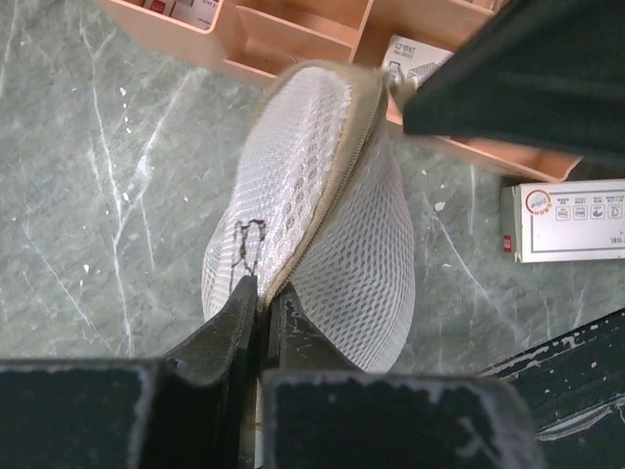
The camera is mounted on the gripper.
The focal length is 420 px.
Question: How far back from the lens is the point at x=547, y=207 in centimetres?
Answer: 29.8 centimeters

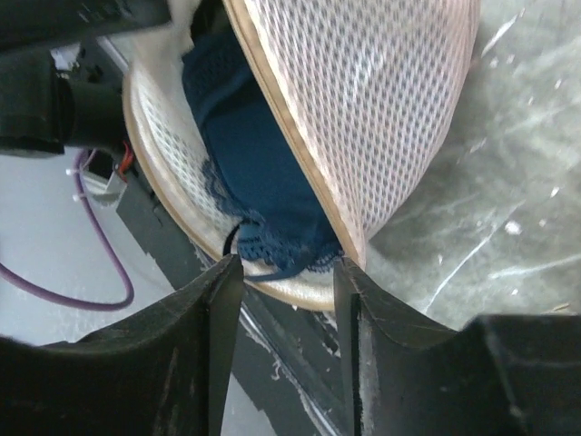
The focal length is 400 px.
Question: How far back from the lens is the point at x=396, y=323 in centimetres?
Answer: 8.1 centimeters

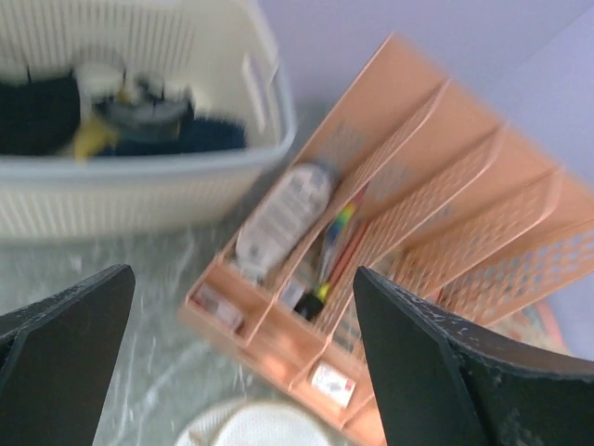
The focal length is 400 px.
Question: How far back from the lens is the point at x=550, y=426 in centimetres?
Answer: 5.7 centimeters

